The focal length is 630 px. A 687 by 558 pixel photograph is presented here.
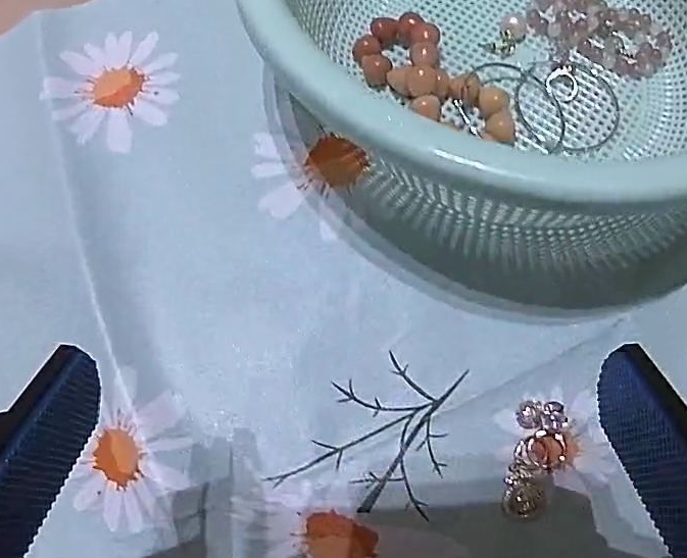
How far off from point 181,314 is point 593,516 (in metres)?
0.151

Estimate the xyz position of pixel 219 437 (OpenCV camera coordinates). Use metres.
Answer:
(-0.039, 0.051, 0.194)

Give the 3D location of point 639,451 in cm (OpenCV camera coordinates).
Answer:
(5.1, 3.2, 9.9)

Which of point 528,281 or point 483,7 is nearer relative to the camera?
point 528,281

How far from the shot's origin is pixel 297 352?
20.4 cm

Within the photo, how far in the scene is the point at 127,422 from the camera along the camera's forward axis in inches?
7.67

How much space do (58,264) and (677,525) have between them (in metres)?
0.206

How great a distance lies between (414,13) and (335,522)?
19.3 centimetres

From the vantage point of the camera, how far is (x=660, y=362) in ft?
0.648

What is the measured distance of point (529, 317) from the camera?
208 millimetres

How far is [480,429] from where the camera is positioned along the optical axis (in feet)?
0.639

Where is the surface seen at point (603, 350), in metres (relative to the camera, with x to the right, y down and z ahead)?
(0.088, 0.027, 0.202)

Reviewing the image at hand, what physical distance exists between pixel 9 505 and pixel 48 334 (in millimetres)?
138

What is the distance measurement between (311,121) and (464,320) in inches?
3.72

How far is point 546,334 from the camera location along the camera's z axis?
0.674ft

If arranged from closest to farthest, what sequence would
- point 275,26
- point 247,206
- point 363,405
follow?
point 275,26
point 363,405
point 247,206

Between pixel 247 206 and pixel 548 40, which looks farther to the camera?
pixel 548 40

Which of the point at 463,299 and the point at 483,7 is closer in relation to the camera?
the point at 463,299

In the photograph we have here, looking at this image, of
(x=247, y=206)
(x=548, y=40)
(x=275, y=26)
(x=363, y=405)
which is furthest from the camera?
(x=548, y=40)

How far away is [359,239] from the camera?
0.712ft

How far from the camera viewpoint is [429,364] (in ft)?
0.665

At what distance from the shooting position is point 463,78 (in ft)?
0.753

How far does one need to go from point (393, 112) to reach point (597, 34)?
0.500 feet
